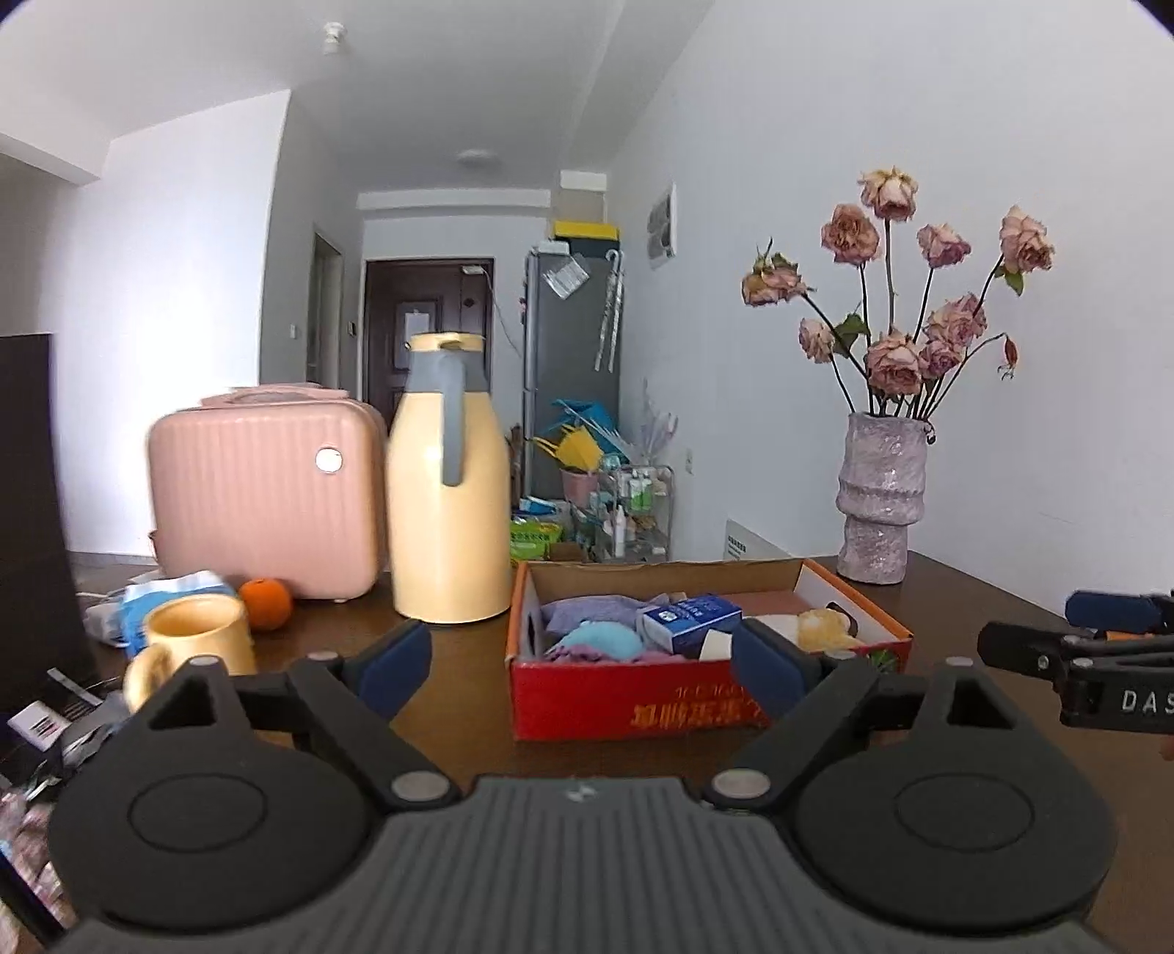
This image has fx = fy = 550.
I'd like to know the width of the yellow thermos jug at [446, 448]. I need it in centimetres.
around 13.3 centimetres

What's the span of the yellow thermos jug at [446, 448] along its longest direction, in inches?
around 12.1 inches

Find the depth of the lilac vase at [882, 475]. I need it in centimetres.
around 67.7 centimetres

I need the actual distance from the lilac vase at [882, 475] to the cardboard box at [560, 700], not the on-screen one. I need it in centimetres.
around 55.2 centimetres

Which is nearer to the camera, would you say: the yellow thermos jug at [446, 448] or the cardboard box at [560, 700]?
the cardboard box

